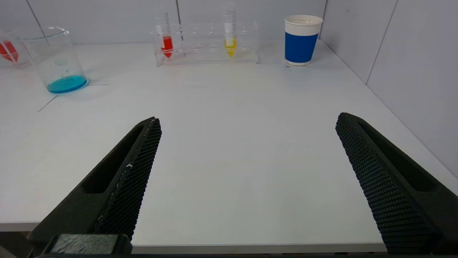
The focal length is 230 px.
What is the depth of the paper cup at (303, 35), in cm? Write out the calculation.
Physical size ≈ 10.9 cm
Opposite edges: (303, 15), (303, 65)
Apparent size = 65 − 15 = 50 px
Distance = focal length × physical size ÷ apparent size = 230 × 10.9 ÷ 50 = 50.1 cm
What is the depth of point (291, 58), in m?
0.513
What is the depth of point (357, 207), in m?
0.236
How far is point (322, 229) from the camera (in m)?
0.219
